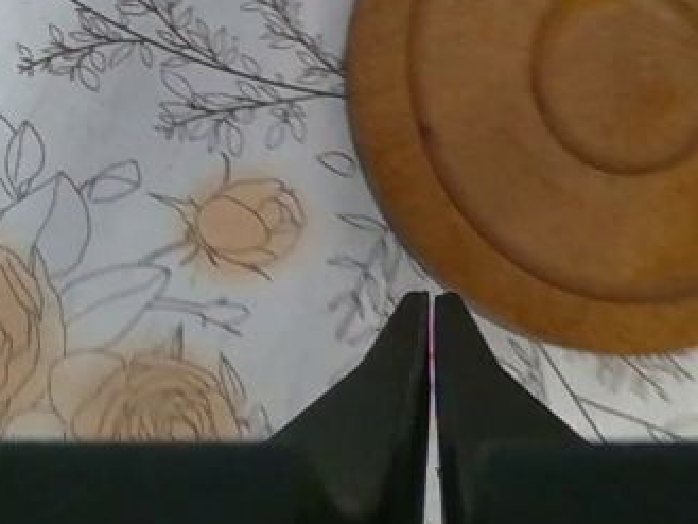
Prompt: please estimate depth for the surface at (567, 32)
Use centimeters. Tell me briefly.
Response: It's about 17.1 centimeters away.

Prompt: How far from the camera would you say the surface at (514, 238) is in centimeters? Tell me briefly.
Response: Its depth is about 16.8 centimeters.

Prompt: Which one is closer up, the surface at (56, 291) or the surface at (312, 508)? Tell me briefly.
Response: The surface at (312, 508).

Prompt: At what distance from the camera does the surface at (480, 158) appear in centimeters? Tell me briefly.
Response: Its depth is about 16.7 centimeters.

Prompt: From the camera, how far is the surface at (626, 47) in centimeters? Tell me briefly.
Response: Its depth is about 17.3 centimeters.

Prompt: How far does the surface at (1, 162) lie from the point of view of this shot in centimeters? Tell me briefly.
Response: The depth is 16.6 centimeters.

